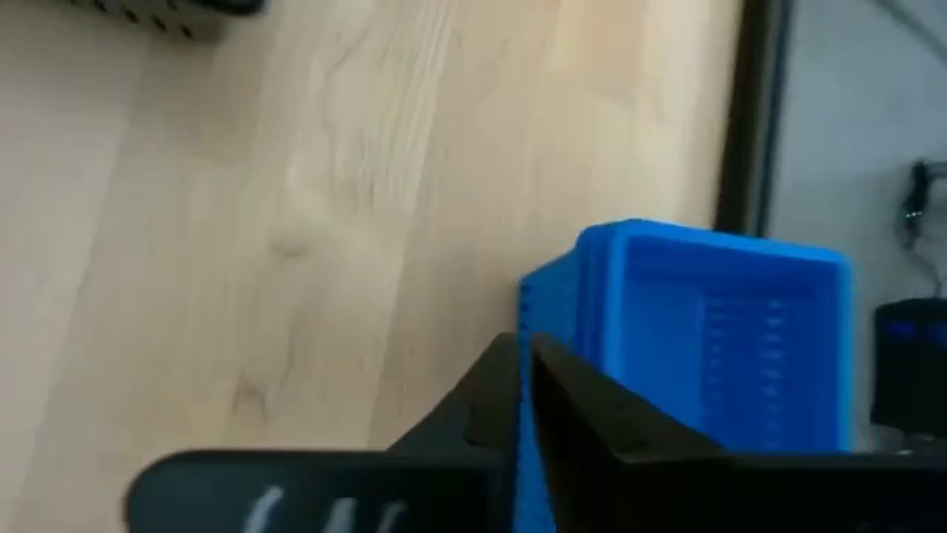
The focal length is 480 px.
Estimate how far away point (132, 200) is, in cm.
14.2
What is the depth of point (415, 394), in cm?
17.7
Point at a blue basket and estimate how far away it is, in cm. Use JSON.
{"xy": [705, 313], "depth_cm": 22.4}
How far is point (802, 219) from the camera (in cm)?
25.4
